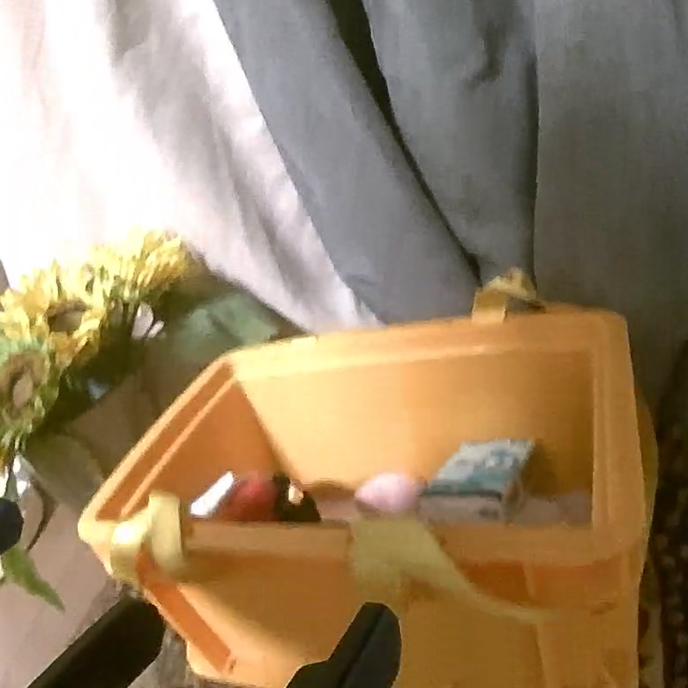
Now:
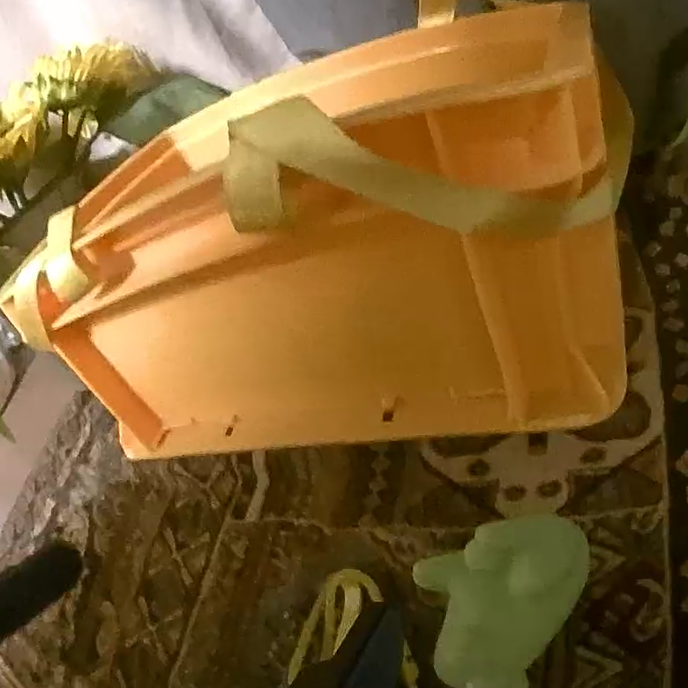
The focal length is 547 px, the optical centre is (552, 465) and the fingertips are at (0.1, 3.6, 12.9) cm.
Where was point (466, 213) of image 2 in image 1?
[542, 616]
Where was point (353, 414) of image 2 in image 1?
out of view
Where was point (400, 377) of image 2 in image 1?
[460, 670]
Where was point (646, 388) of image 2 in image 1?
[652, 680]
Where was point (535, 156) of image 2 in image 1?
[597, 589]
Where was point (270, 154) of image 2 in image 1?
[395, 564]
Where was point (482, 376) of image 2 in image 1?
[526, 674]
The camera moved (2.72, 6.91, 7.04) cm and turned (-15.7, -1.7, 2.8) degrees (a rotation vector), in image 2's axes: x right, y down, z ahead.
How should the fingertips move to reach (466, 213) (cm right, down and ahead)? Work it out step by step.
Same point in image 1: (542, 616)
Lens distortion: too large to triangulate
Estimated depth ≈ 13.5 cm
Right of the camera ≈ -2.3 cm
Down from the camera ≈ -6.8 cm
From the fingertips = (right, down, depth) - fingertips = (-2.3, -6.8, 13.5) - (0.1, 3.6, 12.9) = (-2.4, -10.4, 0.6) cm
Between the fingers? no
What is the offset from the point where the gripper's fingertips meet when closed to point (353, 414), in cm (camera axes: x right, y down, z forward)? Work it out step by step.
Same point in image 1: out of view, so can't triangulate
Estimated depth ≈ 23.2 cm
Right of the camera ≈ -8.9 cm
Down from the camera ≈ -2.3 cm
From the fingertips = (right, down, depth) - fingertips = (-8.9, -2.3, 23.2) - (0.1, 3.6, 12.9) = (-9.0, -5.9, 10.3) cm
Between the fingers? no
